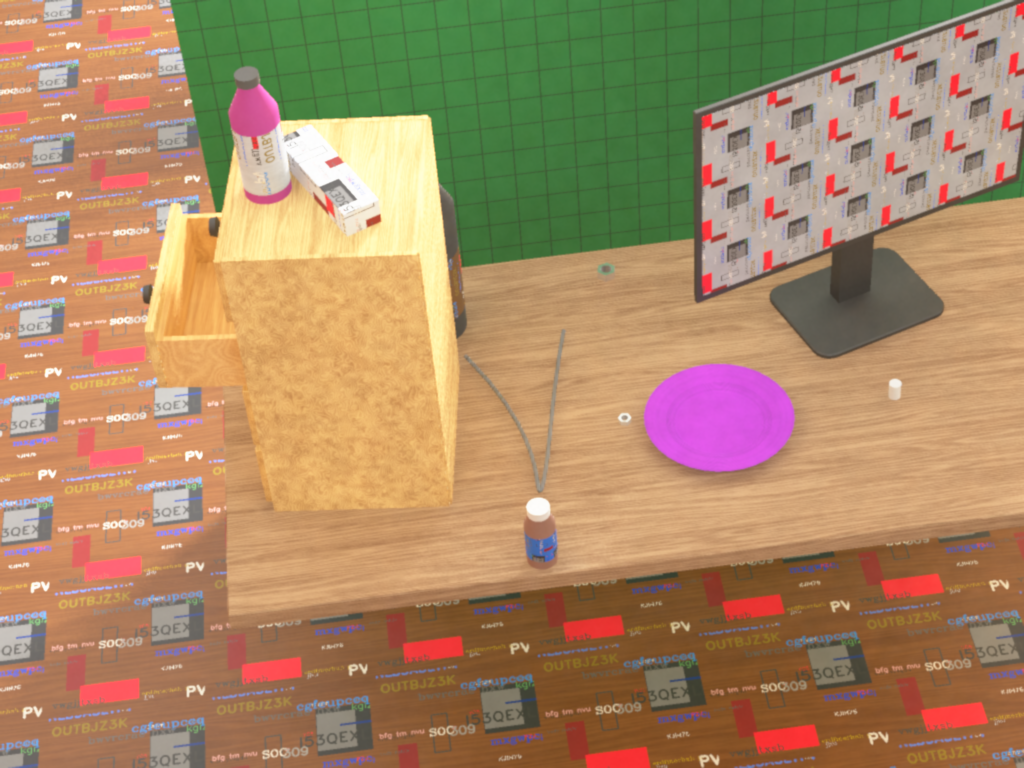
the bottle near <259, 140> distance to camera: 2.59 meters
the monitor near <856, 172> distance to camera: 2.94 meters
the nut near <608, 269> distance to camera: 3.22 meters
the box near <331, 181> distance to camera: 2.63 meters
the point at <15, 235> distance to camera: 4.46 meters
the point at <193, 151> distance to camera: 4.63 meters
